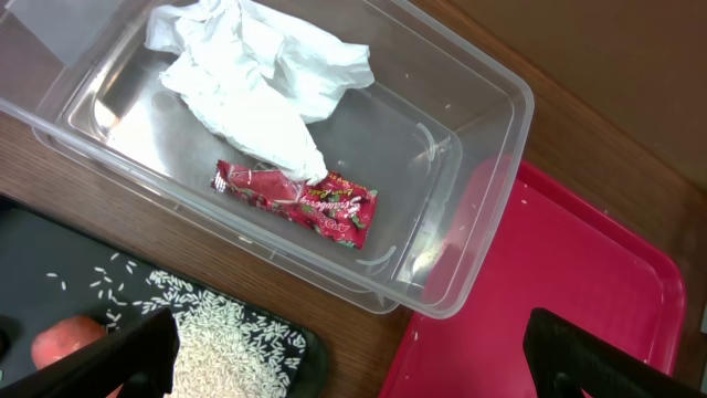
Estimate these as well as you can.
**In the actual world, point [285, 148] is how far from the crumpled white tissue at [259, 76] in inches?**
2.4 inches

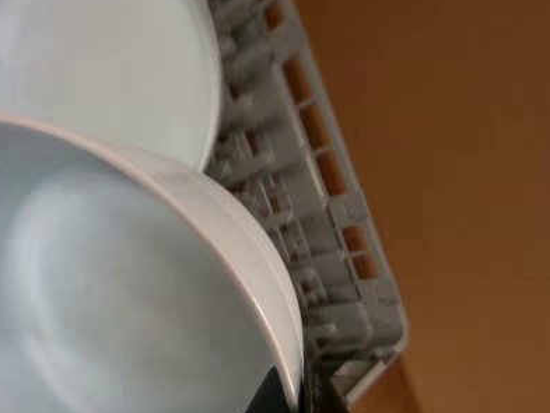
**In the actual world, the light-blue plate at [83, 55] is how far from the grey dishwasher rack at [286, 181] in inches?**
10.9 inches

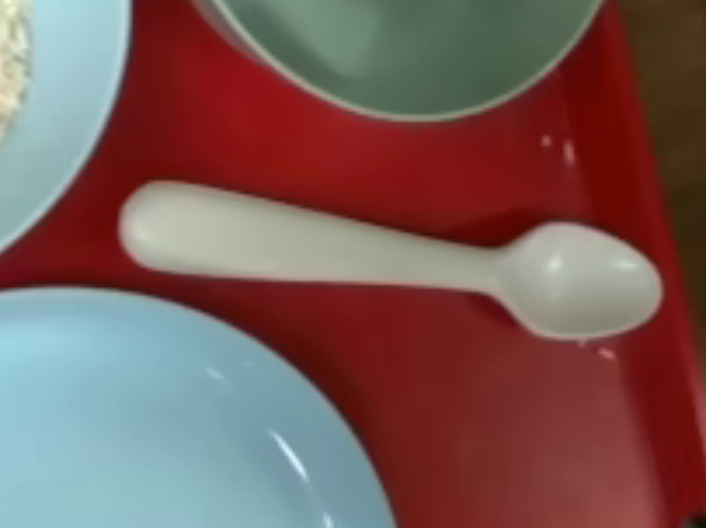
**In the actual world, point [196, 237] is how far from point [119, 290] in inches?**
0.9 inches

